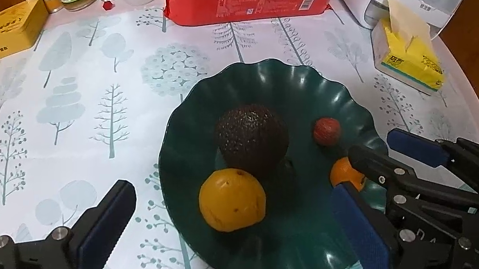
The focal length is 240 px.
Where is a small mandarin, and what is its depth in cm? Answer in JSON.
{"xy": [346, 173], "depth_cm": 20.7}
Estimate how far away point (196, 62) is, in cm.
30.1
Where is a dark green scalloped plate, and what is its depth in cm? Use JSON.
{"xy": [311, 86], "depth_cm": 27.8}
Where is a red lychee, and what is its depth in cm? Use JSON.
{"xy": [327, 130], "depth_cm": 23.4}
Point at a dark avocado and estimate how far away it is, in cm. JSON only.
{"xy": [251, 138], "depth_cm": 19.1}
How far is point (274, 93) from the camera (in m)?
0.274
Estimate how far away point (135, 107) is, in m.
0.260
